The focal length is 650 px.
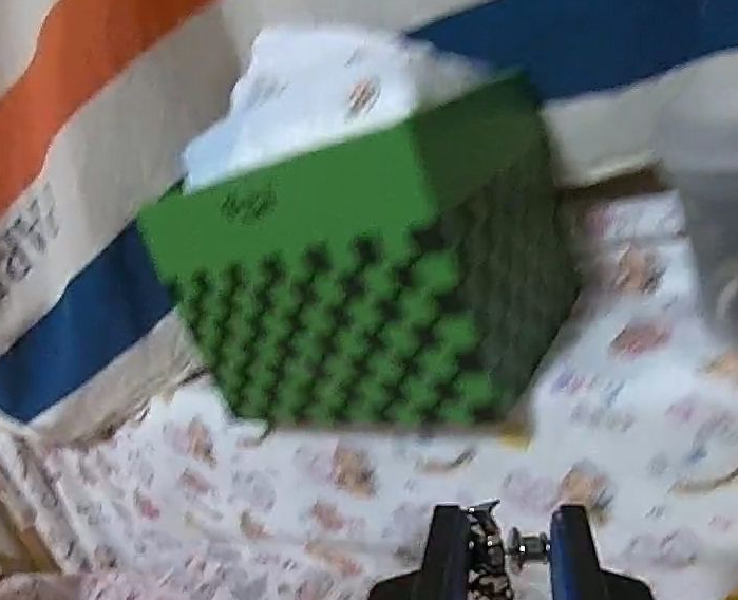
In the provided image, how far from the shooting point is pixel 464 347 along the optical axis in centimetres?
25.2

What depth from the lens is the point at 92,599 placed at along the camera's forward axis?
48.9 centimetres

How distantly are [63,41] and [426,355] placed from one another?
28.6 centimetres

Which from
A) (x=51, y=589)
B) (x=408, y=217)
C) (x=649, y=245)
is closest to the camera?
(x=408, y=217)

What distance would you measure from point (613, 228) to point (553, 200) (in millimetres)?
39

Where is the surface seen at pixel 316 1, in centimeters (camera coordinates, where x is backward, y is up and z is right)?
(-34.1, 16.9, -3.6)

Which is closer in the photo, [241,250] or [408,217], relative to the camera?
[408,217]

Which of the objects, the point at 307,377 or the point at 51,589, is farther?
the point at 51,589

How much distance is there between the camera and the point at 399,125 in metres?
0.22

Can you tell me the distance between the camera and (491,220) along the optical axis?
0.869ft

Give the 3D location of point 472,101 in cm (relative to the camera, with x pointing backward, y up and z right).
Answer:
(-26.3, 8.4, 4.1)

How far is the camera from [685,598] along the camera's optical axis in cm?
27.3

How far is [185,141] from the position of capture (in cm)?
37.7

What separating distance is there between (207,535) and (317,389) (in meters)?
0.26

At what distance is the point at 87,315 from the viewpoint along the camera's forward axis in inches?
16.35

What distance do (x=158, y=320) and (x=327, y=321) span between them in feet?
0.61

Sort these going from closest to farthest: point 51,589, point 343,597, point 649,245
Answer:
point 649,245, point 343,597, point 51,589

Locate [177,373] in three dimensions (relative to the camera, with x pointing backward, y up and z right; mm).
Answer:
(-440, -49, -136)

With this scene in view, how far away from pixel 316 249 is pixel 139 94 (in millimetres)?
180

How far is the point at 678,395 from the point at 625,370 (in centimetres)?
2.9

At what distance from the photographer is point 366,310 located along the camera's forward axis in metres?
0.27

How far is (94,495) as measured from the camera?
0.60 meters

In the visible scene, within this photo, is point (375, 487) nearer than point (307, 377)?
No
